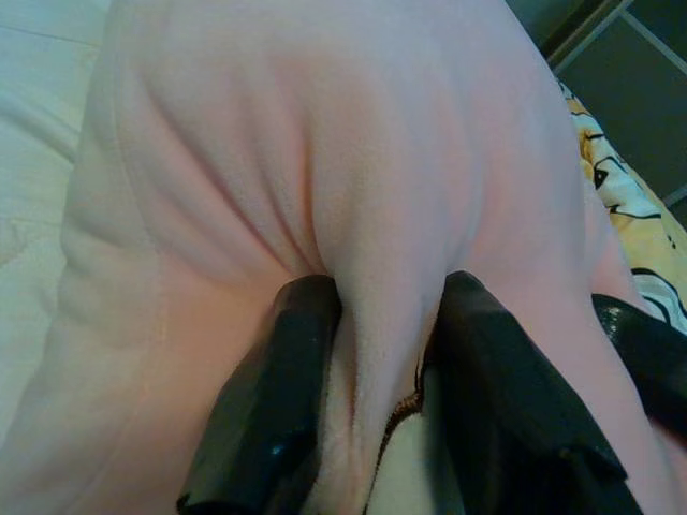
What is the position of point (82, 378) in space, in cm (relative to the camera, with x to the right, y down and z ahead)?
(-5.8, 2.7, 9.7)

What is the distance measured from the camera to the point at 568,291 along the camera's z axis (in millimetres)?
115

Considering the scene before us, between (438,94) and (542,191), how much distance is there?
0.04 meters

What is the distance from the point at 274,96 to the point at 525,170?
0.214 ft

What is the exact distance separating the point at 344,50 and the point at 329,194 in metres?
0.03

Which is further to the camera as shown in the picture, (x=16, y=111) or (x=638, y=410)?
(x=16, y=111)

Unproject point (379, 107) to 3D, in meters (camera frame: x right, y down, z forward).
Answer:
(0.007, -0.028, 0.081)

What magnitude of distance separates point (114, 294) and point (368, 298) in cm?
6.6

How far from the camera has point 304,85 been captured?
8.6 centimetres

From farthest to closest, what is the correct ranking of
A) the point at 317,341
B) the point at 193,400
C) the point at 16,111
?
1. the point at 16,111
2. the point at 193,400
3. the point at 317,341

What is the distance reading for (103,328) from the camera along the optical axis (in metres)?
0.10

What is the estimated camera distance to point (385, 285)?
7.3cm

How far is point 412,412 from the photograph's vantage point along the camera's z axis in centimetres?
7.5

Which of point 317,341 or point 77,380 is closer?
point 317,341

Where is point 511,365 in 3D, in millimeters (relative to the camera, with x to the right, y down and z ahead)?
(25, 16, 65)

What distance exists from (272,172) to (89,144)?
2.09 inches

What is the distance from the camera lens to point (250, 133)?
91mm

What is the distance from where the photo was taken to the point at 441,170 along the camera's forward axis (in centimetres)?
8.8

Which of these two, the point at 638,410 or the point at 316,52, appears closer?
the point at 316,52

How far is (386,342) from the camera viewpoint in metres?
0.07

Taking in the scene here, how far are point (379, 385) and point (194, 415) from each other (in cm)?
4.1

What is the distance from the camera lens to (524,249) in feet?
0.36

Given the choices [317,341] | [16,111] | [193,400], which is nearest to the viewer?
[317,341]
